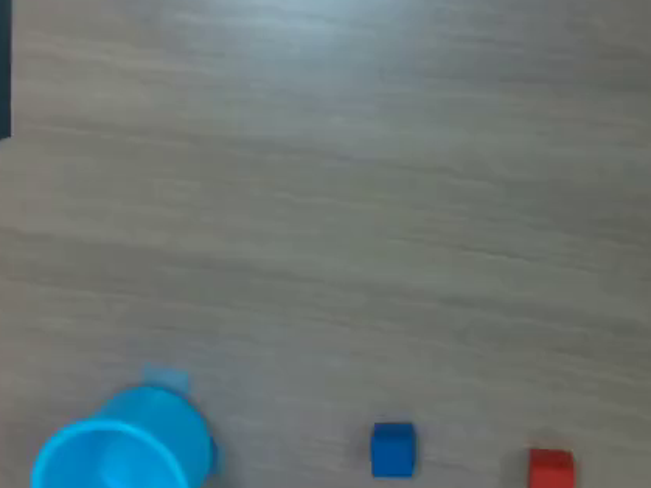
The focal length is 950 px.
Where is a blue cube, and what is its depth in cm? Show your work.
Location: (392, 442)
Endpoints: (393, 423), (393, 477)
Apparent size = 477 − 423 = 54 px
Real size ≈ 3.3 cm
Distance = focal length × real size / apparent size = 950 × 3.3 / 54 = 58.1 cm
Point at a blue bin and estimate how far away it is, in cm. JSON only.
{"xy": [120, 476], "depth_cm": 64.2}
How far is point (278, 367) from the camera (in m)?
0.61
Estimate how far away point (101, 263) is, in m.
0.62
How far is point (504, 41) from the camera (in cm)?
55.0
